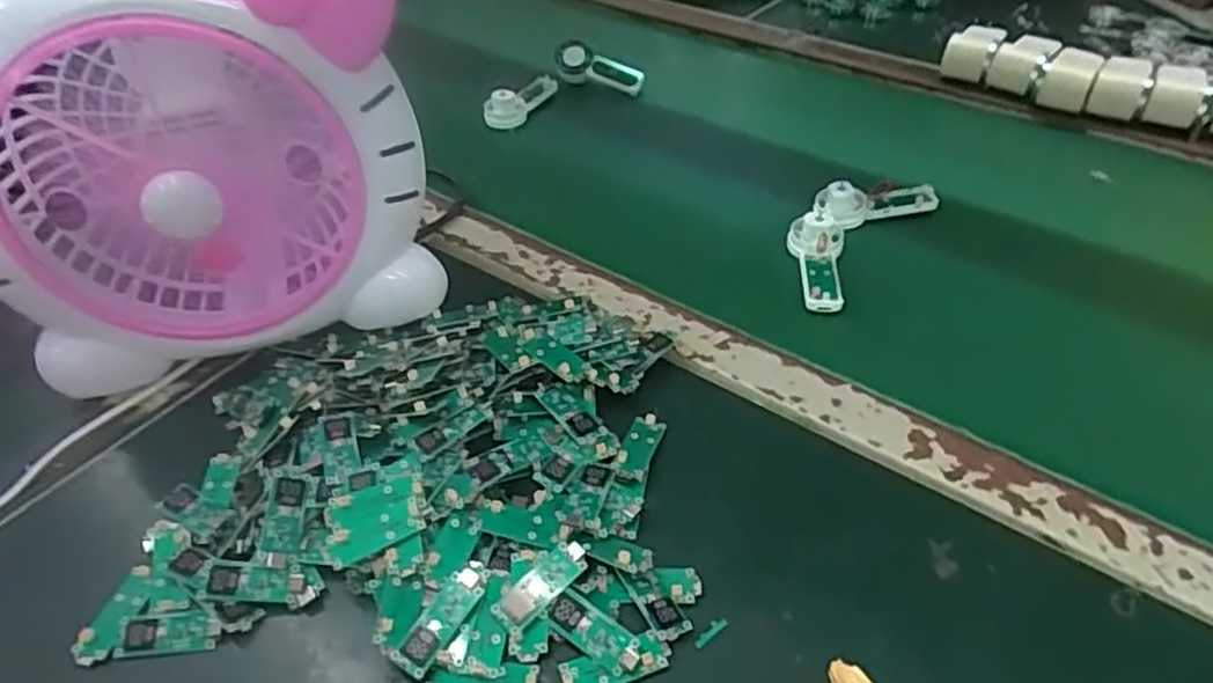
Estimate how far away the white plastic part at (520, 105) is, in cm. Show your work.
Opposite edges: (482, 113), (558, 89)
Physical span ≈ 7.8 cm
Span in the image = √((558 - 482)² + (113 - 89)²) = 80 px
Focal length ≈ 790 px
Distance = focal length · physical span / span in the image = 790 · 7.8 / 80 = 77.0 cm
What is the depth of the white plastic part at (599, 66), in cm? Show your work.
Opposite edges: (555, 52), (639, 93)
Physical span ≈ 9.6 cm
Span in the image = √((639 - 555)² + (93 - 52)²) = 93 px
Distance = focal length · physical span / span in the image = 790 · 9.6 / 93 = 81.5 cm
